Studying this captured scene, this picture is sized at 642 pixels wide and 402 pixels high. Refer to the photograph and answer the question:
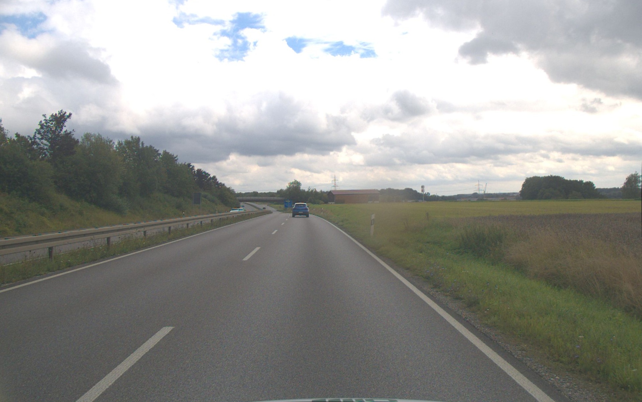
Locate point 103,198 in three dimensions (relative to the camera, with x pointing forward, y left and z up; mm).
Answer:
(58781, 24297, -60)

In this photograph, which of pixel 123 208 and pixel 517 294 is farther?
pixel 123 208

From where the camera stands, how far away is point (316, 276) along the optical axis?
11.2m

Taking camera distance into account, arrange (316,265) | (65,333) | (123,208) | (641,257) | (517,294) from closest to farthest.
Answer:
(65,333)
(517,294)
(641,257)
(316,265)
(123,208)

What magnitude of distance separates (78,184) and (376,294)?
51937mm

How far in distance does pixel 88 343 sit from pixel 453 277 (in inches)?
274

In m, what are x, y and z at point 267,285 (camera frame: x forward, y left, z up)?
(10.02, 1.09, -1.54)

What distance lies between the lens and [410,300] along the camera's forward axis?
8.59 meters

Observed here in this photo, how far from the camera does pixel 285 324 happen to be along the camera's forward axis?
6659 millimetres

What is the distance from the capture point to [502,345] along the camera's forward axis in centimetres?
588

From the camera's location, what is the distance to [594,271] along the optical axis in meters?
11.0

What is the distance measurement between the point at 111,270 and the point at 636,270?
35.4 ft

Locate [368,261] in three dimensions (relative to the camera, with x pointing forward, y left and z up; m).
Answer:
(14.34, -1.12, -1.60)

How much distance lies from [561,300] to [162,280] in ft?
24.1

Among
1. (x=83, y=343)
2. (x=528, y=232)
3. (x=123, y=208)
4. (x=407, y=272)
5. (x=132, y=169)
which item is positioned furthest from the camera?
(x=132, y=169)

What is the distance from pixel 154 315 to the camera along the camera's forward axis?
732cm

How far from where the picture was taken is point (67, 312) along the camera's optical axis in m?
7.52

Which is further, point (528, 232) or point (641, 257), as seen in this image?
point (528, 232)

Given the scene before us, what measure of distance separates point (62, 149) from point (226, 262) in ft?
160

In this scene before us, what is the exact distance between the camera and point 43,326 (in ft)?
22.1

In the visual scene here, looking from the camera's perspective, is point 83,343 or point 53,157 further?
point 53,157

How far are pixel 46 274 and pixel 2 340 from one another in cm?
629

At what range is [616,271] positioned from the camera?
1022 centimetres
